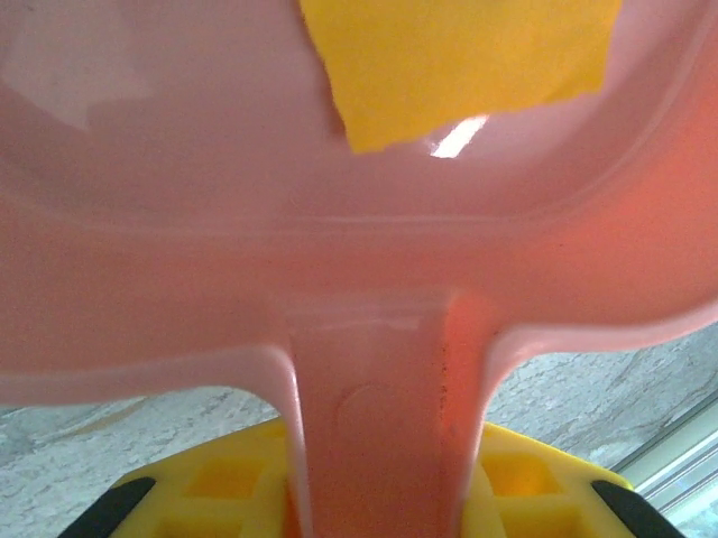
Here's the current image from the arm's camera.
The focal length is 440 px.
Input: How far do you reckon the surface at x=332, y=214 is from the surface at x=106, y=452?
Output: 3.0 inches.
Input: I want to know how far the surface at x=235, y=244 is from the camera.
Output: 3.1 inches.
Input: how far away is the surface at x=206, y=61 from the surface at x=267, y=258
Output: 1.3 inches.
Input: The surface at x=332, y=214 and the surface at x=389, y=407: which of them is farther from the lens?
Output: The surface at x=332, y=214.
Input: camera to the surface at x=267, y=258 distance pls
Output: 2.9 inches.
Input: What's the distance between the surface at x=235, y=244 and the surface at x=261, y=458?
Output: 1.4 inches.
